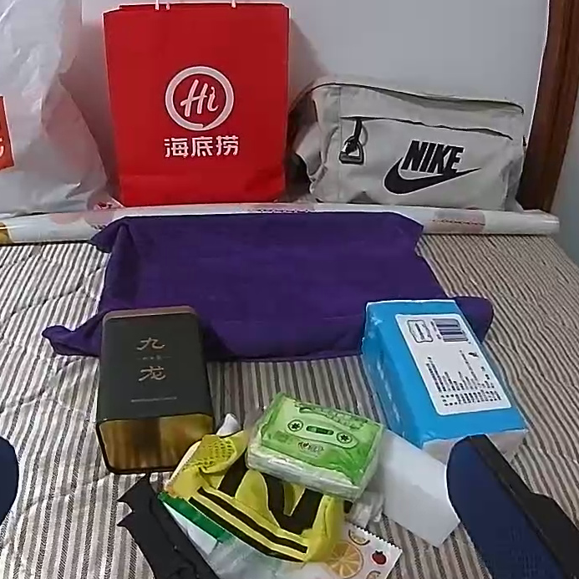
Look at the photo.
In reality, the dark tin at (154, 385) is 3.1in wide.
From the viewpoint of this photo, the yellow-black pouch at (254, 506) is 11.5in away.
Comparing the white sponge block at (414, 485) with the paper roll at (485, 217), the object at greater depth is the paper roll.
From the camera's viewpoint, the closer of the green tissue pack at (314, 446) and the purple towel at (266, 288) is the green tissue pack.
Of the black strap at (183, 559) and the grey Nike bag at (409, 154), the more distant from the viewpoint is the grey Nike bag.
